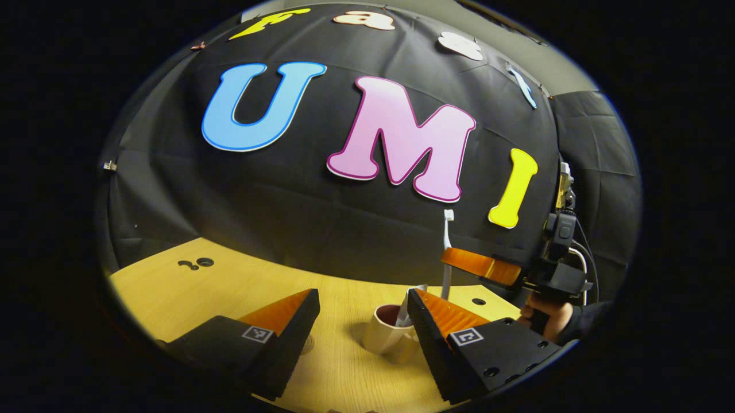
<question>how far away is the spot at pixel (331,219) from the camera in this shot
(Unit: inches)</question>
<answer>Around 17.4 inches.</answer>
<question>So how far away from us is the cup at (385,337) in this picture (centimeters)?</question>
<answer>About 21.7 centimeters from the camera.</answer>
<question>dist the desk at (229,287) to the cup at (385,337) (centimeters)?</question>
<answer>Close to 34.5 centimeters.</answer>
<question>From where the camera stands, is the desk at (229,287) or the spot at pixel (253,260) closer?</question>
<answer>Should be the desk at (229,287).</answer>
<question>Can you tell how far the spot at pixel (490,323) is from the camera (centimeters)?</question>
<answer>It's 6.7 centimeters away.</answer>
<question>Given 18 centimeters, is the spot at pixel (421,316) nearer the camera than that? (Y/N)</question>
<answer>Y</answer>
